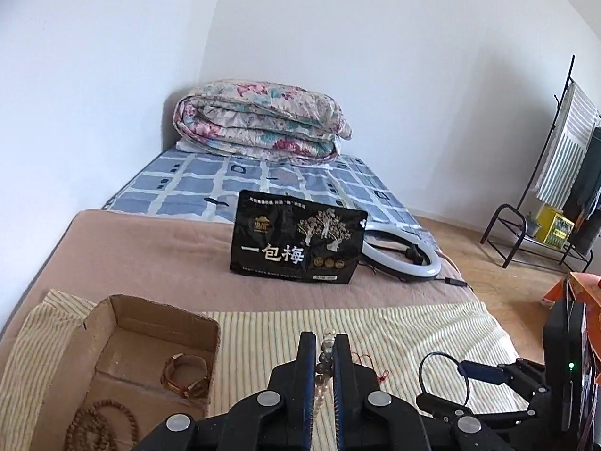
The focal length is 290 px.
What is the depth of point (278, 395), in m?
0.079
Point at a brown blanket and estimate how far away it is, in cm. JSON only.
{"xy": [175, 263], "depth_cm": 48.5}
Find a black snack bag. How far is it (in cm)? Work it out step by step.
Pixel: (285, 237)
Opposite edges: (233, 230), (361, 248)
Size in pixels = √((361 − 233)² + (248 − 230)²) = 129 px
True size ≈ 23.3 cm
Depth = focal length × true size ÷ size in pixels = 290 × 23.3 ÷ 129 = 52.4 cm
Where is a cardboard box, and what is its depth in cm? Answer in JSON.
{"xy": [117, 354], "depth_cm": 29.6}
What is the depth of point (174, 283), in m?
0.445
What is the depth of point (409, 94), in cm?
147.6
